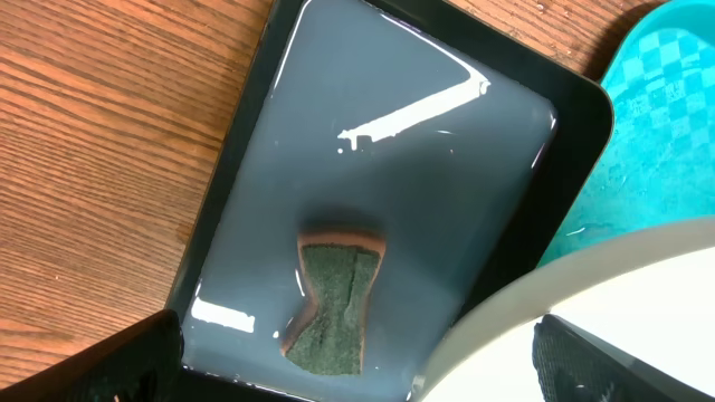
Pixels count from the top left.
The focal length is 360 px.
Which one is deeper in the image, the spot at x=371, y=97 or the spot at x=666, y=239? spot at x=371, y=97
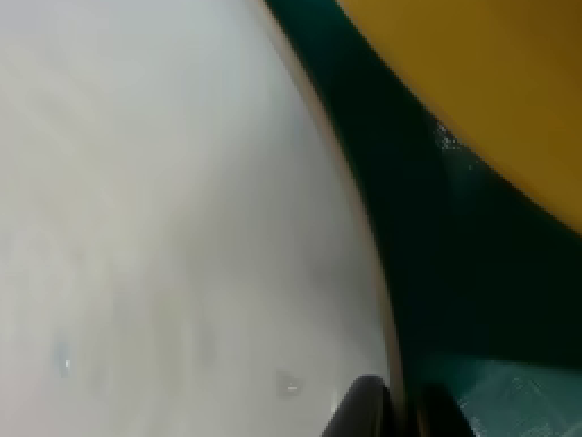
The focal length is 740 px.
Which one is deeper in the image, the spot at x=404, y=404 or the spot at x=483, y=21? spot at x=404, y=404
